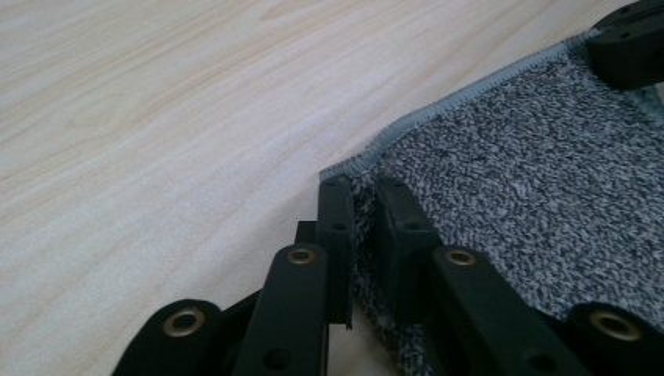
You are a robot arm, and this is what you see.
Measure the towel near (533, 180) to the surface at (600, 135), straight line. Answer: 3.3 centimeters
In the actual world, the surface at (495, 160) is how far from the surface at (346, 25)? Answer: 8.7 centimeters
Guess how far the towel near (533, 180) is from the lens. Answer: 10.0 centimeters
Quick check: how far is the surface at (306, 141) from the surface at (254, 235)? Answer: 3.9 centimeters
